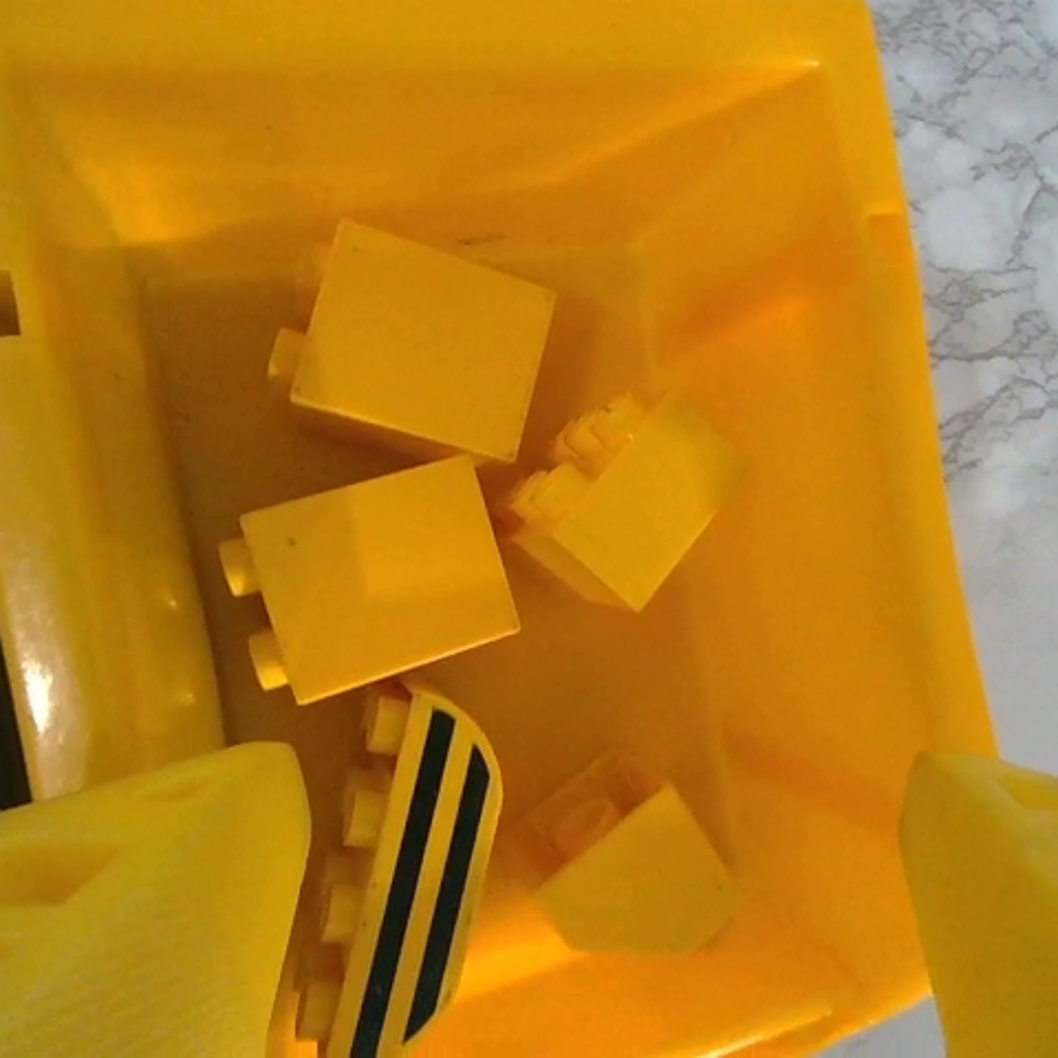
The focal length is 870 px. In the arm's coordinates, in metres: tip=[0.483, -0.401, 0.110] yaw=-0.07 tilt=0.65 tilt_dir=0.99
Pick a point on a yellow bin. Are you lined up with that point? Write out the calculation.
Yellow bin: at (93, 554)
Spot straight below the gripper: (460, 687)
Error right in the image: about -0.054 m
Error up in the image: about 0.026 m
Image right, in the arm's axes = (cos(yaw), sin(yaw)) = (cos(-0.07), sin(-0.07)) = (0.998, -0.070)
Image up, in the arm's axes = (-sin(yaw), cos(yaw)) = (0.070, 0.998)
Move = error right * image right + error up * image up = -0.054 * (0.998, -0.070) + 0.026 * (0.070, 0.998) = (-0.052, 0.030) m
Target = tip + move = (0.483, -0.401) + (-0.052, 0.030) = (0.431, -0.371) m
Length of the move = sqrt((-0.052)^2 + 0.030^2) = 0.060 m
Lined up (within 0.02 m)? 0.060 >= 0.02, so no
